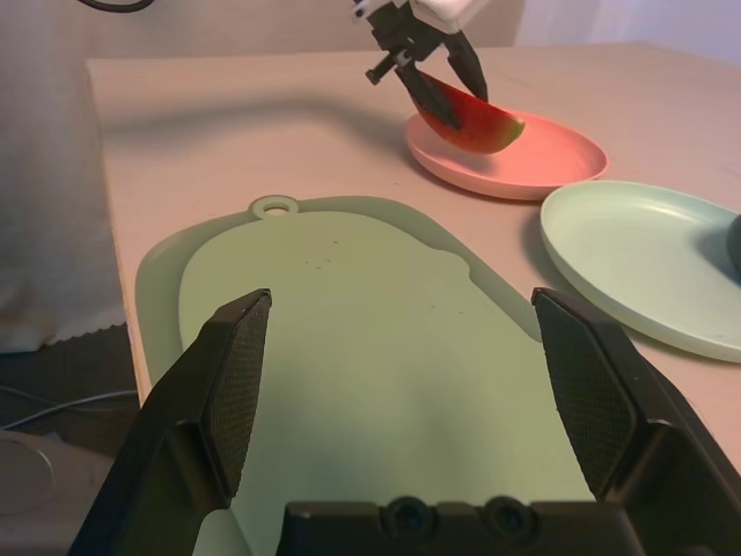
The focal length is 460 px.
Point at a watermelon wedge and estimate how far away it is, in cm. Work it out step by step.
Position in the image: (490, 127)
Edge pixels: (451, 144), (473, 97)
Apparent size = √((473 − 451)² + (144 − 97)²) = 52 px
True size ≈ 4.7 cm
Distance = focal length × true size ÷ apparent size = 460 × 4.7 ÷ 52 = 41.6 cm
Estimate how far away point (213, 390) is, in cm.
8.5
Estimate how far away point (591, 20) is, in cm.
104.3
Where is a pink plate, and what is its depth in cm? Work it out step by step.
Position in the image: (551, 155)
Edge pixels: (413, 155), (606, 155)
Apparent size = 606 − 413 = 193 px
True size ≈ 18.3 cm
Distance = focal length × true size ÷ apparent size = 460 × 18.3 ÷ 193 = 43.6 cm
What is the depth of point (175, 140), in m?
0.438
